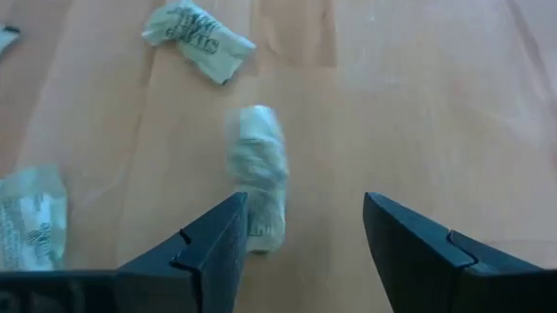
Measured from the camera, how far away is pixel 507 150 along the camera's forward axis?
0.132m

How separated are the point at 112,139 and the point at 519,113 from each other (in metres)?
0.180

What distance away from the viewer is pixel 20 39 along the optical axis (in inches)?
5.78

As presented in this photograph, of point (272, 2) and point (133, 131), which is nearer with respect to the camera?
point (133, 131)

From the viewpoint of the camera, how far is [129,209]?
118 mm

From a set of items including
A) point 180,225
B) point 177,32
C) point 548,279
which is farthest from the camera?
point 177,32

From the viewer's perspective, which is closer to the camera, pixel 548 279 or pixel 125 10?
pixel 548 279

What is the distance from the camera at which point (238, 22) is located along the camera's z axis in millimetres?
155

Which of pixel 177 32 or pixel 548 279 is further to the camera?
pixel 177 32

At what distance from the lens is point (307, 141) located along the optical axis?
0.429 ft

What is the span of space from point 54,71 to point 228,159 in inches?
3.58

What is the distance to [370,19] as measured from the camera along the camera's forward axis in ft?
0.519

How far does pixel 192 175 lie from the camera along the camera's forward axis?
12.4cm

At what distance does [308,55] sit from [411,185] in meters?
0.075

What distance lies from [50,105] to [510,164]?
0.199 metres

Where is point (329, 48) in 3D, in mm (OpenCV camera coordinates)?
(25, -52, 150)

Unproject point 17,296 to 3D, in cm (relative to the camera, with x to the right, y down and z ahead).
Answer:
(-2.8, 1.5, 3.4)

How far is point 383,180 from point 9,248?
135mm

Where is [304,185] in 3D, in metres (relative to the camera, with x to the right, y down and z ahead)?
(0.010, 0.012, 0.124)

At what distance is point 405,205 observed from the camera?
0.399 ft

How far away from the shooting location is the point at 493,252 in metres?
0.067

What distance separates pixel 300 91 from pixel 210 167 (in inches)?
2.06

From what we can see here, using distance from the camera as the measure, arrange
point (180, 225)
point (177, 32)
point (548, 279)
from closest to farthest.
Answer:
point (548, 279) → point (180, 225) → point (177, 32)
